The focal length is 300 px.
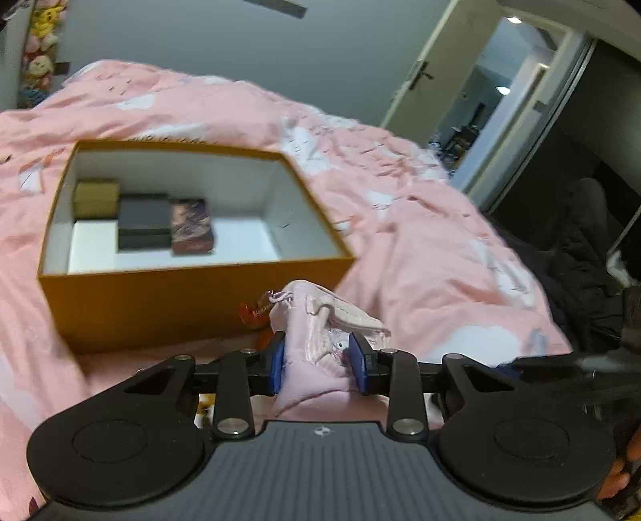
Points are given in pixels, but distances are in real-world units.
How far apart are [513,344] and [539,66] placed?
147.71 inches

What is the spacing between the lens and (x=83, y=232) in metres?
0.264

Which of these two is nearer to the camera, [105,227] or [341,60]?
[105,227]

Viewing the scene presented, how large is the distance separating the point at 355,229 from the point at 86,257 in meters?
0.440

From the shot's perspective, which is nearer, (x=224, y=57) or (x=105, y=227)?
(x=105, y=227)

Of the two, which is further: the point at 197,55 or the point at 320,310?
the point at 197,55

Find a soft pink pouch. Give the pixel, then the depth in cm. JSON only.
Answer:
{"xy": [317, 333], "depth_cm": 14.2}

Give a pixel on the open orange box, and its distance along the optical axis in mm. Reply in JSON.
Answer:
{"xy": [168, 305], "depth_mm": 221}

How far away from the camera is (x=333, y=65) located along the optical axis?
1.742m

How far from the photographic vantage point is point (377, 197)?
0.699 metres

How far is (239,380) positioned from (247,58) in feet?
6.879

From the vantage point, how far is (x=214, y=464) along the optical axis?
0.156ft

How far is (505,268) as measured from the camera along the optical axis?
494 millimetres

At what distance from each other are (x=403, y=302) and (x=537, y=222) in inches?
76.47

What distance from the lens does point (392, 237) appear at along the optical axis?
1.463 ft

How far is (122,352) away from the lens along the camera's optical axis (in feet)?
0.769

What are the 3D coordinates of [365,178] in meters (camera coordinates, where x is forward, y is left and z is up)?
(0.762, -0.116, 0.236)

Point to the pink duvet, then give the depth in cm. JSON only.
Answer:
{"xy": [421, 249], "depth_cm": 41.7}

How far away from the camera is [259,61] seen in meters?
1.610

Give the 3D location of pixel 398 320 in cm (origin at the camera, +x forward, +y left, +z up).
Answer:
(33.0, -8.8, -6.1)

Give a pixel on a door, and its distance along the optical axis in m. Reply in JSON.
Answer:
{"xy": [446, 70], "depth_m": 1.807}
